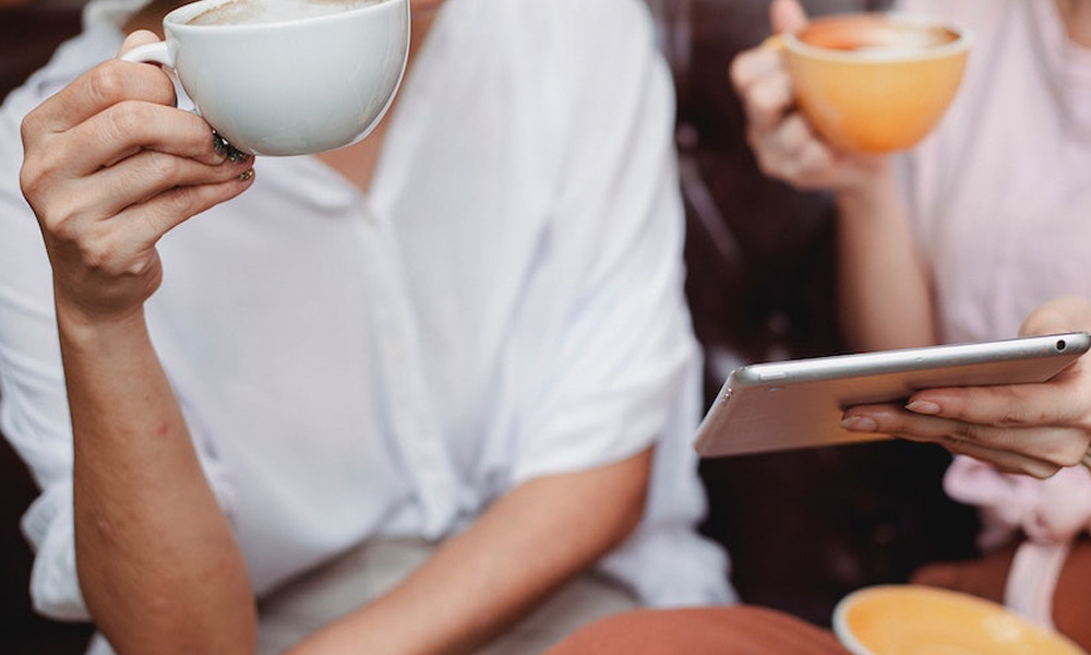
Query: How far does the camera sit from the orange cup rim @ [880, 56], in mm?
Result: Estimated at 982 mm.
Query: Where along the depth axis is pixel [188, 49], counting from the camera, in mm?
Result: Around 754 mm.
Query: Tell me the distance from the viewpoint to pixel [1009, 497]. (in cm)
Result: I'd estimate 105.7 cm.
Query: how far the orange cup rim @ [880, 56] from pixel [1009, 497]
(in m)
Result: About 0.275 m apart.
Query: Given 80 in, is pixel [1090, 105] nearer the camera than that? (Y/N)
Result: Y
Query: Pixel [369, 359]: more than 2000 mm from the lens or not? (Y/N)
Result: N
